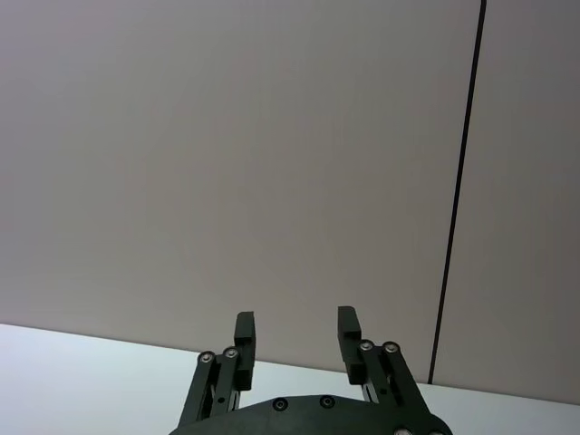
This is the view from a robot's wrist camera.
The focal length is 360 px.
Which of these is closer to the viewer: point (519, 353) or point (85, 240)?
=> Point (519, 353)
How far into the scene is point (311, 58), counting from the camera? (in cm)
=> 33.4cm
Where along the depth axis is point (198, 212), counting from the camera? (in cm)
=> 42.6cm
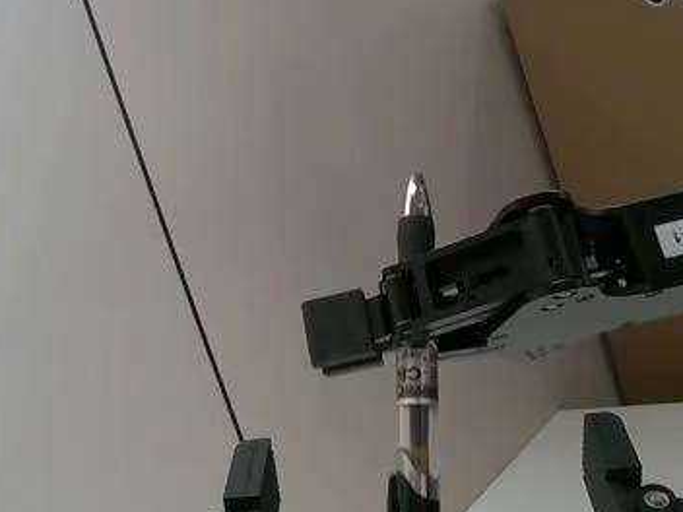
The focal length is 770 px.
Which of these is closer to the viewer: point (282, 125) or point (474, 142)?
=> Point (282, 125)
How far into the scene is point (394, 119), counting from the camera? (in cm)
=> 77.8cm
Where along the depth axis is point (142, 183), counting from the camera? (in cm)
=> 55.2cm
